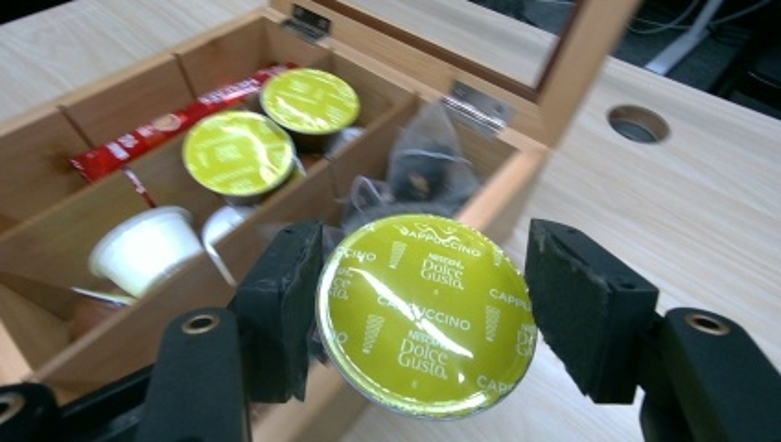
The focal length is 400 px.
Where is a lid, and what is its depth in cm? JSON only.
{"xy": [426, 321], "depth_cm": 9.3}
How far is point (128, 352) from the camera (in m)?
0.156
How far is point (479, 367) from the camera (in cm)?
8.8
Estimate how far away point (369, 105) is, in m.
0.260
